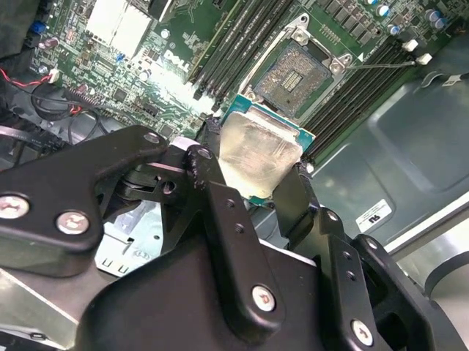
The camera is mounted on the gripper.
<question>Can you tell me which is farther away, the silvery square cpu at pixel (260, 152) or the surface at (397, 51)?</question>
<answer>The surface at (397, 51).</answer>
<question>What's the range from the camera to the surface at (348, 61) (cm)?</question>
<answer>27.2 cm.</answer>
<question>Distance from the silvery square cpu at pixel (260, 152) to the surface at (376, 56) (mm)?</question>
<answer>196 mm.</answer>
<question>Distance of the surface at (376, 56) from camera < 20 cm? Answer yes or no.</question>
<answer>No.</answer>
